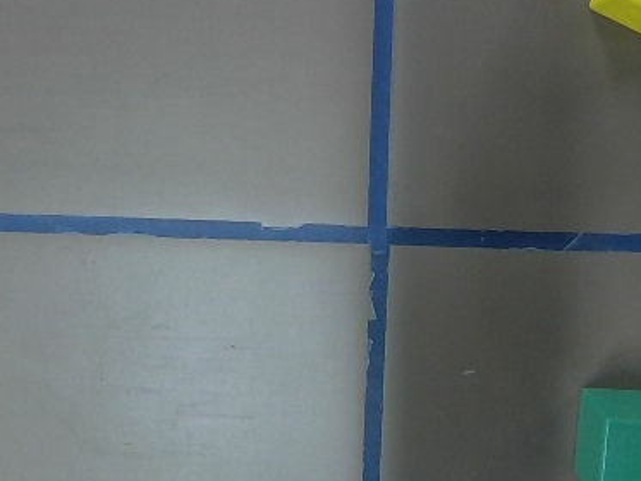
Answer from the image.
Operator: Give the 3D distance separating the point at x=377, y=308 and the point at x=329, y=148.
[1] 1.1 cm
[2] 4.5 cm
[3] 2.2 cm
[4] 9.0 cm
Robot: 4
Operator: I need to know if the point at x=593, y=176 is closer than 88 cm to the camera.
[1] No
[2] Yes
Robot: 2
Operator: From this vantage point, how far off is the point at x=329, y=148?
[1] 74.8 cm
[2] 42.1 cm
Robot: 2
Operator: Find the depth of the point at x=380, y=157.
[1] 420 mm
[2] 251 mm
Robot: 1
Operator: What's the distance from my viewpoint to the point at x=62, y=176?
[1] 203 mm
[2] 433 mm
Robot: 2
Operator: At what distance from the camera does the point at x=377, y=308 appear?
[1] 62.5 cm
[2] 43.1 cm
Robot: 2
